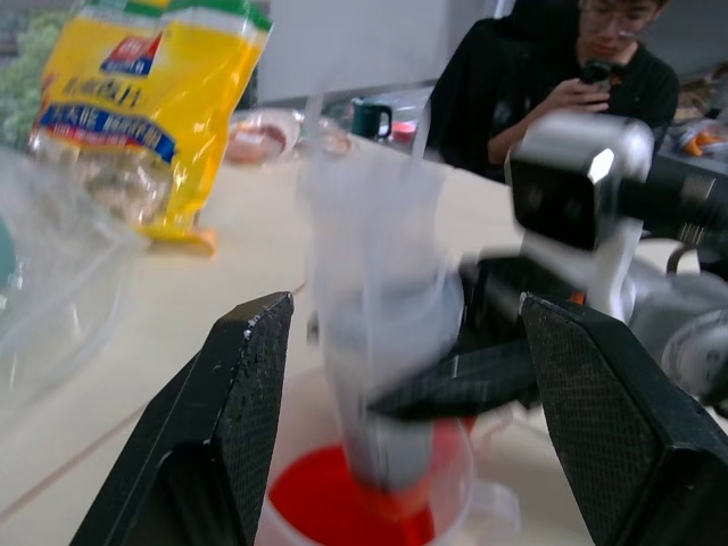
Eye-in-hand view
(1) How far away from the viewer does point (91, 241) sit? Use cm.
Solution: 36.2 centimetres
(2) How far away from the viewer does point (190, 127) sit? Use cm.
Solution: 43.2 centimetres
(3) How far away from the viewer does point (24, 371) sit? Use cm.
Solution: 29.0 centimetres
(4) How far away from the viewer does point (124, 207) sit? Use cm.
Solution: 41.1 centimetres
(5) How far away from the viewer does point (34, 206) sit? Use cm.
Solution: 36.2 centimetres
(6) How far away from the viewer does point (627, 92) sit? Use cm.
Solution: 102.8 centimetres
